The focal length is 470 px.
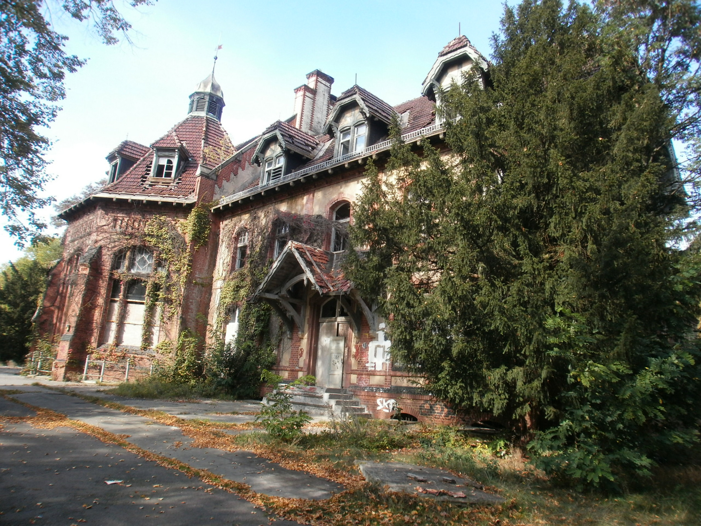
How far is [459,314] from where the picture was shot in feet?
24.5

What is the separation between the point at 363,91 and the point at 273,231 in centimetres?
599

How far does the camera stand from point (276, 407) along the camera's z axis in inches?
339

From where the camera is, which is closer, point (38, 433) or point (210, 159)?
point (38, 433)

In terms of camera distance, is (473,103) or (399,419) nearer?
(473,103)

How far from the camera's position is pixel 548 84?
321 inches

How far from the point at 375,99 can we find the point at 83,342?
617 inches

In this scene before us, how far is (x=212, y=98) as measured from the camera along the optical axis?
26391 millimetres

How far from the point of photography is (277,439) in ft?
26.2

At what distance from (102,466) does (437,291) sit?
5353mm

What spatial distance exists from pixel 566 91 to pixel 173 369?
16.9 metres

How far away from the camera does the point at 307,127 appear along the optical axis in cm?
2333

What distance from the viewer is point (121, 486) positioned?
5336 mm

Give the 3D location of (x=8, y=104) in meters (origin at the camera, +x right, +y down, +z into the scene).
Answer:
(-8.02, -3.70, 11.07)

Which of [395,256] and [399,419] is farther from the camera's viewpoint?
[399,419]

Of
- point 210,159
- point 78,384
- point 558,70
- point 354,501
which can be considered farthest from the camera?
point 210,159

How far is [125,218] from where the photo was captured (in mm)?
21516

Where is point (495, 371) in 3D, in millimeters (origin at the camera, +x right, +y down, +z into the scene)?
(2188, 1644, 7133)

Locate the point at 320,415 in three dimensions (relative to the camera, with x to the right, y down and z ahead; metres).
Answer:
(-0.79, 3.96, 12.25)

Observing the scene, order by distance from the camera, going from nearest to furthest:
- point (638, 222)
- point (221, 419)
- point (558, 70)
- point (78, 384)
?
point (638, 222)
point (558, 70)
point (221, 419)
point (78, 384)

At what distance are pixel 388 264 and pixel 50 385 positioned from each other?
48.1ft

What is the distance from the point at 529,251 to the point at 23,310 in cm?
3024

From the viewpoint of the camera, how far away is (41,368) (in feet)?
72.7
